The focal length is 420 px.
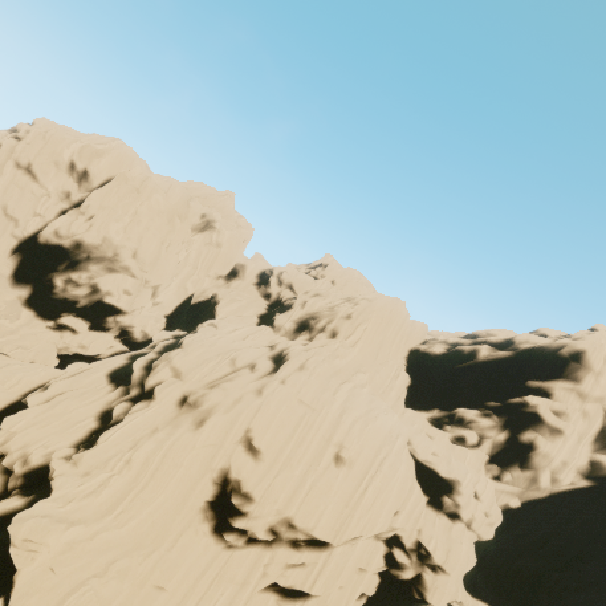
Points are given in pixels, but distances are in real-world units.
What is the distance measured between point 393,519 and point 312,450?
8.27 metres

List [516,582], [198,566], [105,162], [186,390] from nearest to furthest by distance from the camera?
[198,566] → [186,390] → [105,162] → [516,582]

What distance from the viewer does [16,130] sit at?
36139 millimetres

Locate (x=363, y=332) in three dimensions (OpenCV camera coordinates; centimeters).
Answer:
(532, 282, 3894)

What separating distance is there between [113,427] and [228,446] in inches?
307

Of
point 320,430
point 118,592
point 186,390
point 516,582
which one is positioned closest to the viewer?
point 118,592

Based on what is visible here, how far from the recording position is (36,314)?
41.6m

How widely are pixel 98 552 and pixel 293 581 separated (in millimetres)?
12002

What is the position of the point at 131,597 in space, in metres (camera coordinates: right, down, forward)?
(-9.40, 16.21, 21.09)

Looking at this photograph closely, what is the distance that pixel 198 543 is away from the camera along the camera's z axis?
24.4 metres

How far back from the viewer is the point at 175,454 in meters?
25.1

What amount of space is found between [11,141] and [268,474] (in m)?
34.0

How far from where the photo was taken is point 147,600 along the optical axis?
21.6 metres

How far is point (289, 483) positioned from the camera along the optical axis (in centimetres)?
2553

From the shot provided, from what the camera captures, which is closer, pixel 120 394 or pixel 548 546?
pixel 120 394

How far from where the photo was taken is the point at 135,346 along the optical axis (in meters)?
48.4

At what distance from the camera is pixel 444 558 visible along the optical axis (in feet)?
98.5

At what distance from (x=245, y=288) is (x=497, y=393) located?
2928 centimetres

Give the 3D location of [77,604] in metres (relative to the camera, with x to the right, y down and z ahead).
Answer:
(-10.80, 14.45, 18.10)

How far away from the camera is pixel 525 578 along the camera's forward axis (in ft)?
133

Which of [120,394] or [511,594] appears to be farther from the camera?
[511,594]

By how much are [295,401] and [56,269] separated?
2664cm

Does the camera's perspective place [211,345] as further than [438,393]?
No
